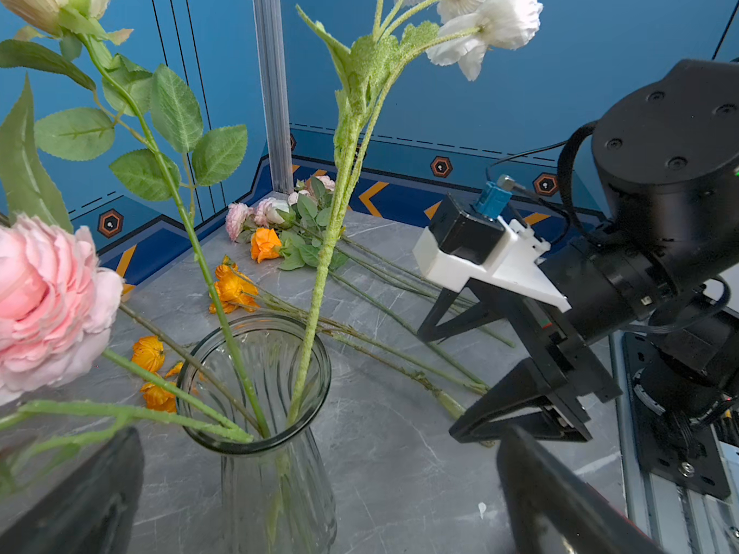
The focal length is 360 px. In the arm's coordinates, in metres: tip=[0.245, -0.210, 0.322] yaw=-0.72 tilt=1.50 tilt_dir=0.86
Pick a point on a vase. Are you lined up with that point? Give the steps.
Vase: pixel (281, 490)
Spot straight below the gripper: below the picture
Error right in the picture ≈ -0.034 m
Error up in the picture ≈ 0.082 m
Picture right, in the arm's axes = (cos(yaw), sin(yaw)) = (cos(-0.72), sin(-0.72)) = (0.752, -0.659)
Picture up, in the arm's axes = (-sin(yaw), cos(yaw)) = (0.659, 0.752)
Move = error right × picture right + error up × picture up = -0.034 × (0.752, -0.659) + 0.082 × (0.659, 0.752) = (0.028, 0.084) m
Goal = tip + move = (0.245, -0.210) + (0.028, 0.084) = (0.273, -0.126) m
Length of the move = √(0.028² + 0.084²) = 0.089 m
Lined up (within 0.02 m)? 0.089 ≥ 0.02, so no
